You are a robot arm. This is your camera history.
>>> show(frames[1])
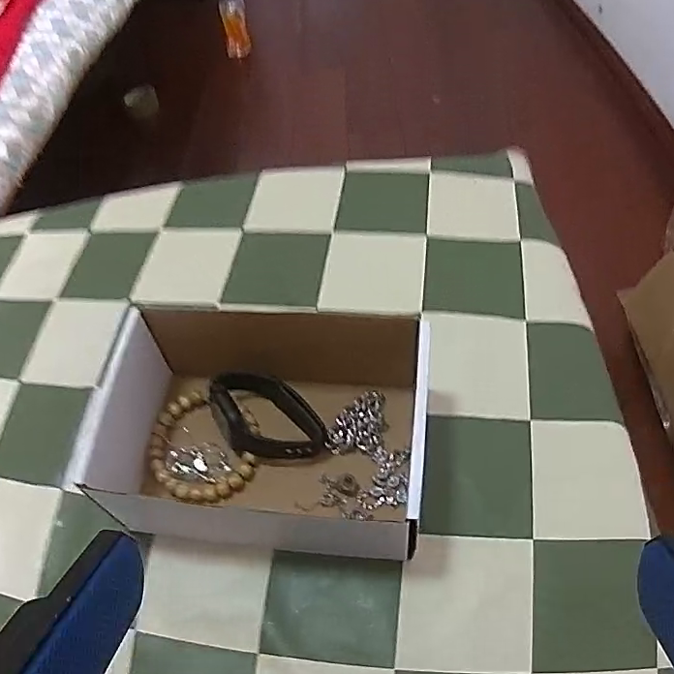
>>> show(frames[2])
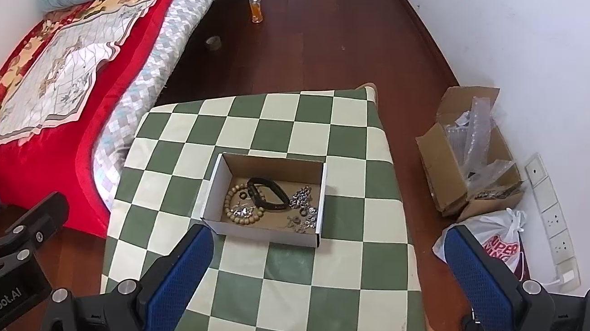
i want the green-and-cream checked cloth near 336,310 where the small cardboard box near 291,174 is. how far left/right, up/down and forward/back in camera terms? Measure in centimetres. left by 8 cm, up by 20 cm, forward by 11 cm
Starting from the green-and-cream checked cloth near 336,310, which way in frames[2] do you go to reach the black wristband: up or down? up
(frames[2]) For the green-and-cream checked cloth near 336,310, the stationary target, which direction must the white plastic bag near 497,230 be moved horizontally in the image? left
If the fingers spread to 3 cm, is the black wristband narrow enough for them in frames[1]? no
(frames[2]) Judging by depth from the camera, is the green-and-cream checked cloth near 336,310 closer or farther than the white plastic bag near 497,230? closer
